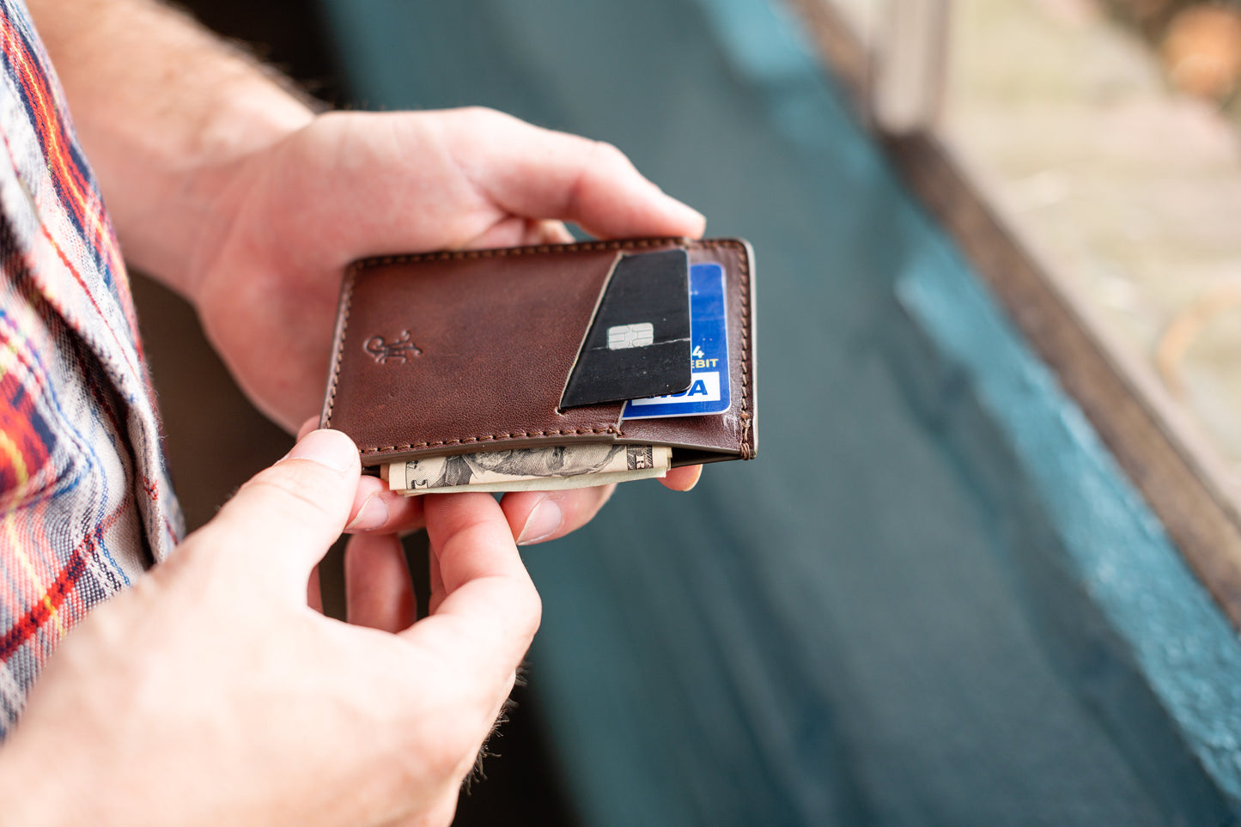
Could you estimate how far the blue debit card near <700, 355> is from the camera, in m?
I'd estimate 0.297 m.
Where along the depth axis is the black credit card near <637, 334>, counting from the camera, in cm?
It's about 29.6 cm away.
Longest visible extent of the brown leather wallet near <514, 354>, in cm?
Roughly 10.2 cm.
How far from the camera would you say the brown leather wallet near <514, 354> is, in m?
Roughly 0.297 m from the viewpoint.
